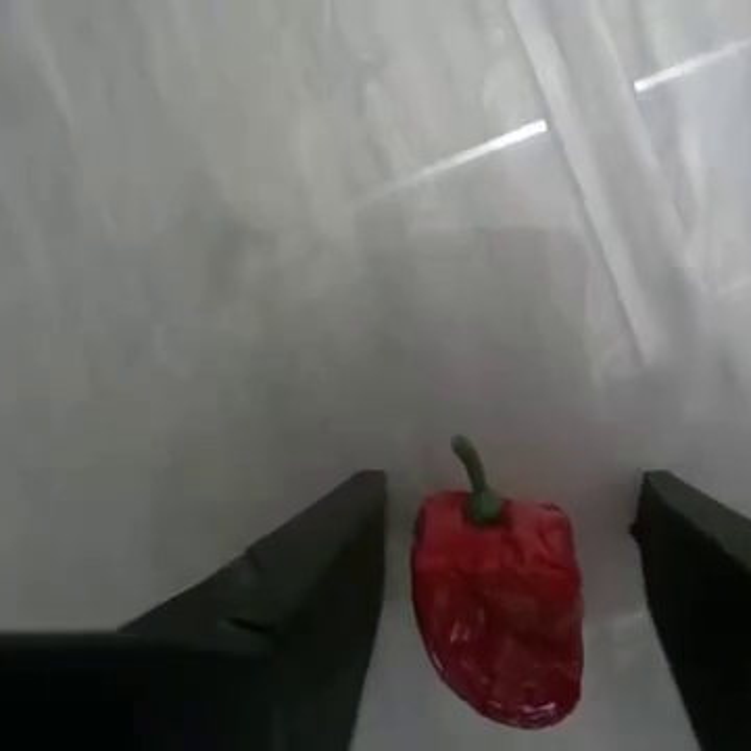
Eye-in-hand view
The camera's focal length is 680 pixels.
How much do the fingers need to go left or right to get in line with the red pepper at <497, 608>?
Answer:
Roughly 0.004 metres left.
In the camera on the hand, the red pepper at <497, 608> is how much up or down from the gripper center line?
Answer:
You need 0.008 metres down.
